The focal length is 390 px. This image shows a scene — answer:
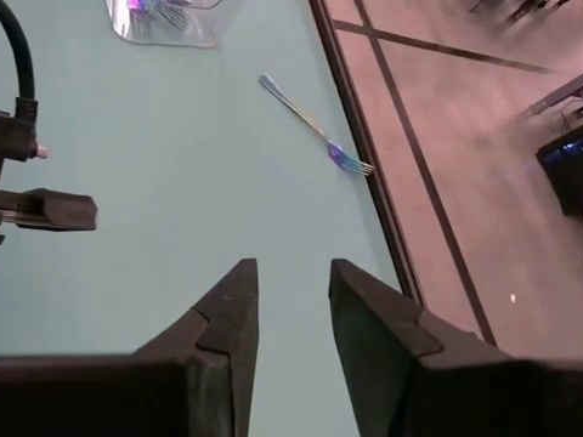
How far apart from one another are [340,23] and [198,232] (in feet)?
7.017

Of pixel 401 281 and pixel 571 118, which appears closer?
pixel 401 281

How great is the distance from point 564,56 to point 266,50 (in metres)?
3.784

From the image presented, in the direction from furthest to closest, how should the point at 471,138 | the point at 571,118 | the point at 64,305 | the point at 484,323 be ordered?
the point at 571,118 → the point at 471,138 → the point at 484,323 → the point at 64,305

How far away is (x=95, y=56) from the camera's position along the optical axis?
449 mm

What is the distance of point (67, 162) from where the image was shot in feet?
1.268

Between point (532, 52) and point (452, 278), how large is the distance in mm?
2350

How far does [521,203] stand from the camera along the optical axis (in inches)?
92.90

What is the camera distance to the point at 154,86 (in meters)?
0.473

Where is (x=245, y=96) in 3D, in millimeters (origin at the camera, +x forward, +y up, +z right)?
(538, 167, -63)

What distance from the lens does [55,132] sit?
1.284 feet

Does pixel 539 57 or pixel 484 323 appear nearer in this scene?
pixel 484 323

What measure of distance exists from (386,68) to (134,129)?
2.085m

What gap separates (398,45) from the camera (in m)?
2.407

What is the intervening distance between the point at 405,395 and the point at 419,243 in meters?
1.863

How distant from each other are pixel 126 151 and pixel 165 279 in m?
0.151

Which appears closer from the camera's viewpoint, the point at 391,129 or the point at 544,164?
the point at 391,129

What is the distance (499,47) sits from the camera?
2.994 meters

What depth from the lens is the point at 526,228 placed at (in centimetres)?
228.9

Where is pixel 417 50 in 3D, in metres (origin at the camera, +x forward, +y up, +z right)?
(2.482, 1.025, 0.759)

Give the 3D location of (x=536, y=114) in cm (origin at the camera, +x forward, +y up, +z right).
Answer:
(285.7, 71.0, 166.2)

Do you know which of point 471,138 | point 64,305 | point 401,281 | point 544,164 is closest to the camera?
point 64,305

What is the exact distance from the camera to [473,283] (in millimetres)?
1912
